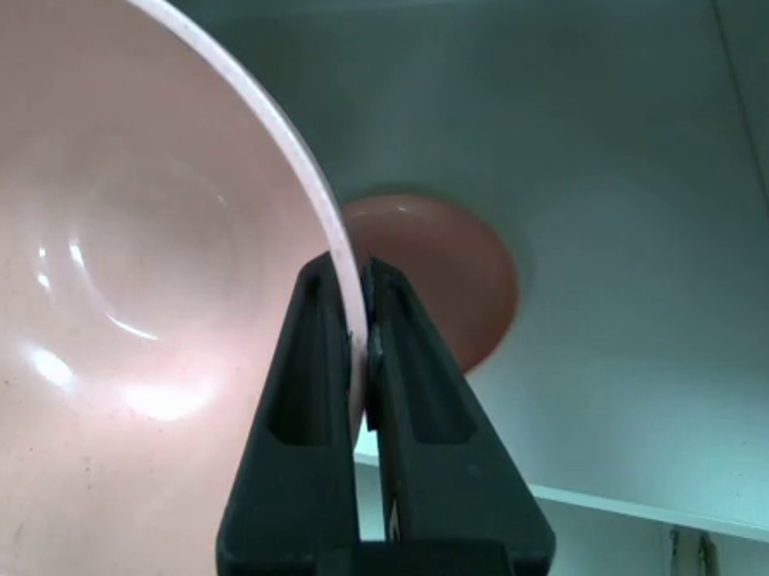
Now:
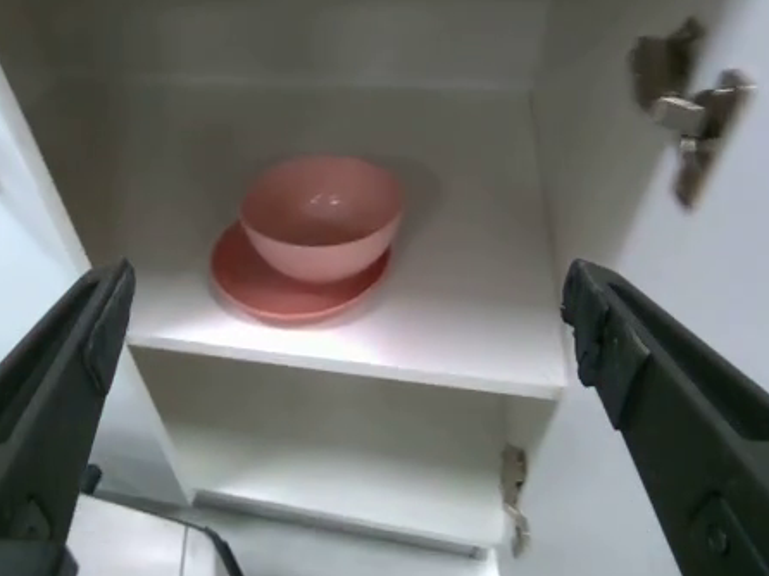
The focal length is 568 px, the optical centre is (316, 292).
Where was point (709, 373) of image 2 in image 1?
on the gripper
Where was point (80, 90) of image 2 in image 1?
hidden
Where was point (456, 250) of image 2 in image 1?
[634, 296]
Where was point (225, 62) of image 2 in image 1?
[276, 4]
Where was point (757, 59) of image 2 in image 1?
out of view
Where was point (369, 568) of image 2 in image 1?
out of view
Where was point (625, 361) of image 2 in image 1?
on the gripper
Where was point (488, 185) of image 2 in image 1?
[677, 177]
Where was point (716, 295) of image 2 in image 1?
out of view
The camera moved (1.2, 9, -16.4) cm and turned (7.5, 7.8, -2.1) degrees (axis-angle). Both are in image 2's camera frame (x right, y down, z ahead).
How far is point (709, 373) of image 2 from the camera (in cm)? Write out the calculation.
Same point in image 1: it moves with the camera, so can't triangulate
Estimated depth ≈ 9.0 cm
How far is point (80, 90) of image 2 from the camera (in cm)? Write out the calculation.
Same point in image 1: hidden, so can't triangulate
Estimated depth ≈ 77.1 cm
